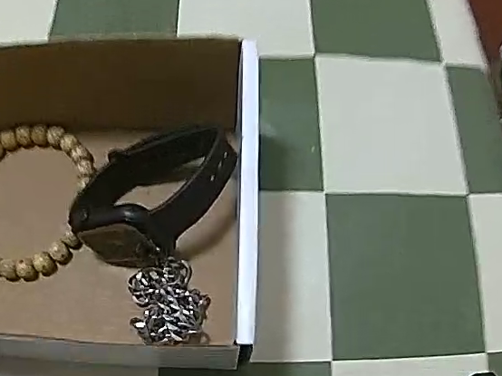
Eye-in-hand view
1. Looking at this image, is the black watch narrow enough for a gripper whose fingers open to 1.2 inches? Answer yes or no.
No
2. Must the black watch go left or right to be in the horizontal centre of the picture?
Right
